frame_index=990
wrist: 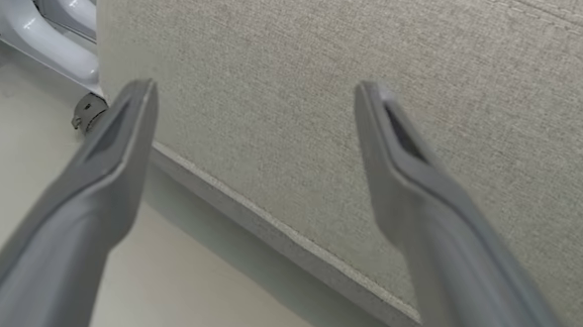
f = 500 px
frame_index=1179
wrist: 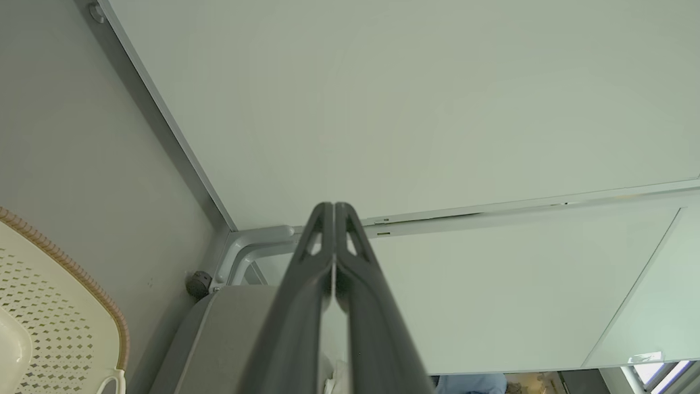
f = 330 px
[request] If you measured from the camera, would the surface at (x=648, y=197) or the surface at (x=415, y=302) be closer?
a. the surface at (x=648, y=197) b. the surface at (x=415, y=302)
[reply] a
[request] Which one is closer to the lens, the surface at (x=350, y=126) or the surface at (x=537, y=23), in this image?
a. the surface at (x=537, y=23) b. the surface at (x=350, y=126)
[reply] a
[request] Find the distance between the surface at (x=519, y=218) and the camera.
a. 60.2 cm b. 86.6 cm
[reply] b
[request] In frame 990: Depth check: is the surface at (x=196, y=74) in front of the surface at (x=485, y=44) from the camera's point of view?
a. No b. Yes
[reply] a
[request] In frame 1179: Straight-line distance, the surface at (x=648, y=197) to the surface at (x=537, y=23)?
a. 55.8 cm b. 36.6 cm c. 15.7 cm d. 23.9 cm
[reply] a
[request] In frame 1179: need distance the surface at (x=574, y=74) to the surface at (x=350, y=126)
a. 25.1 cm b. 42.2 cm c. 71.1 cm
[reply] b
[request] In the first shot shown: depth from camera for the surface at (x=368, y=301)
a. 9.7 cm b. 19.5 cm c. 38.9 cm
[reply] c
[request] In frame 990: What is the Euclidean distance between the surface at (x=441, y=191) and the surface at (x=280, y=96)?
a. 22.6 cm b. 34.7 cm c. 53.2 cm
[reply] a
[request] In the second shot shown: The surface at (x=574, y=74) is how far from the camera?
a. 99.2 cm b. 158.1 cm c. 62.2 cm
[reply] c
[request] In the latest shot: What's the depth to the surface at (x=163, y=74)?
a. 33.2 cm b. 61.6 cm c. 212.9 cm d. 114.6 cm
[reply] b
